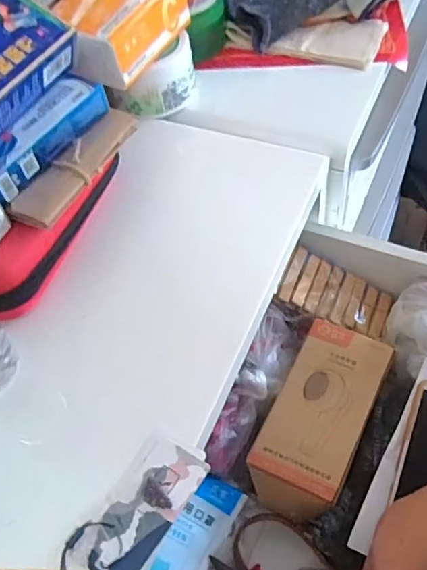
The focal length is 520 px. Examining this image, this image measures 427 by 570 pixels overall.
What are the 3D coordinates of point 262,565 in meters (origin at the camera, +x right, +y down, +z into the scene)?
(0.049, 0.279, 0.479)

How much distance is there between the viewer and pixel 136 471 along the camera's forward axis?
0.36 meters

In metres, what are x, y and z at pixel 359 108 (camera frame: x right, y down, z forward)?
(0.183, -0.213, 0.649)

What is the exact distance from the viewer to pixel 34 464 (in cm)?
39.6

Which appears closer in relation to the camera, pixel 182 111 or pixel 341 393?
pixel 341 393

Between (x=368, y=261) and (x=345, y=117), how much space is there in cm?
21.7

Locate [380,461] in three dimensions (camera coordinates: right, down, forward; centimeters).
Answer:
(14.9, 15.8, 43.1)

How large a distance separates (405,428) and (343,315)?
5.52 inches

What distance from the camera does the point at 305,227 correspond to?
559 millimetres

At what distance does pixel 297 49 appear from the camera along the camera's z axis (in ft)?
2.05

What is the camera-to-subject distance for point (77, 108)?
1.548 ft

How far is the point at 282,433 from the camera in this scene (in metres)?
0.45

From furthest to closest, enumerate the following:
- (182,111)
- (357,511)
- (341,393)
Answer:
(182,111)
(341,393)
(357,511)

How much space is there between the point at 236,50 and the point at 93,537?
21.71 inches

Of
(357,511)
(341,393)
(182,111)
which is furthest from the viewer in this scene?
(182,111)

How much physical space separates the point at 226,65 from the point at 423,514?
1.746 ft

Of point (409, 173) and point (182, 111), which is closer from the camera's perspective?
point (182, 111)

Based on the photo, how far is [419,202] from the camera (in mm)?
1257

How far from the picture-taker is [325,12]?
0.64m

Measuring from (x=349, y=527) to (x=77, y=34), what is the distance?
48.1cm

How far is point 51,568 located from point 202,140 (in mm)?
430

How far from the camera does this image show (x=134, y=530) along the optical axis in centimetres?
33.8
